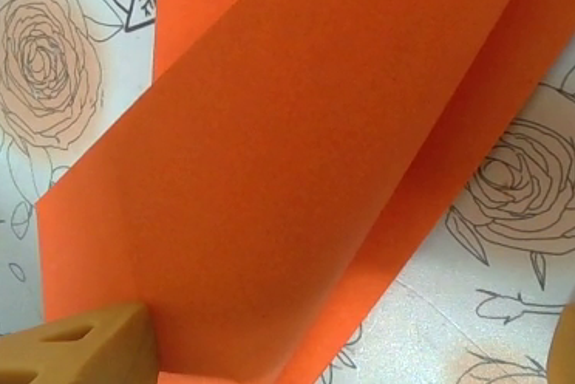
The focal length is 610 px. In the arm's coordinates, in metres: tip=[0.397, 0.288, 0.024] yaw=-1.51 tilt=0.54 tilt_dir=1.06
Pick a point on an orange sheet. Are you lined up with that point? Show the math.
Orange sheet: pixel (195, 212)
Spot straight below the gripper: (391, 300)
Gap right in the picture ≈ -0.020 m
Gap up in the picture ≈ 0.020 m
Picture right, in the arm's axes = (cos(yaw), sin(yaw)) = (cos(-1.51), sin(-1.51)) = (0.061, -0.998)
Picture up, in the arm's axes = (-sin(yaw), cos(yaw)) = (0.998, 0.061)
Move = gap right · picture right + gap up · picture up = -0.020 · (0.061, -0.998) + 0.020 · (0.998, 0.061) = (0.019, 0.021) m
Target = tip + move = (0.397, 0.288) + (0.019, 0.021) = (0.416, 0.309) m
Length of the move = √(0.019² + 0.021²) = 0.028 m
Lined up (within 0.02 m)? 0.028 ≥ 0.02, so no
